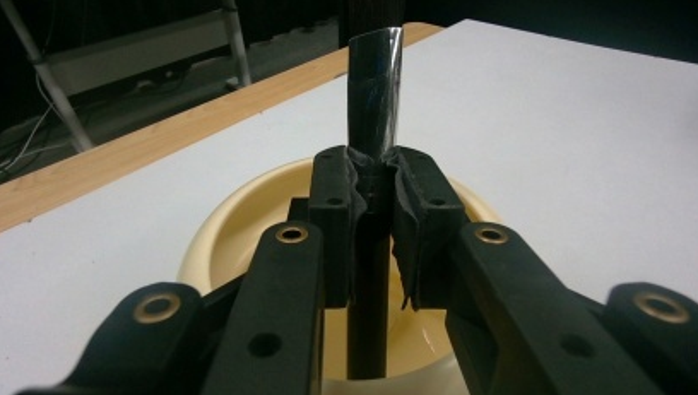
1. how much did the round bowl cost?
i can't tell its price from the photo.
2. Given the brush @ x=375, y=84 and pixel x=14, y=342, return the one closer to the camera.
The brush @ x=375, y=84.
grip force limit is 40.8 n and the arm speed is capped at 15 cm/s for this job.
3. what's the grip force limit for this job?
the grip force limit is 40.8 n.
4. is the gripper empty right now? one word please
no
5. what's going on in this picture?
a black gripper is holding a long dark object with a shiny silver section over a cream-coloured bowl on a white tabletop.
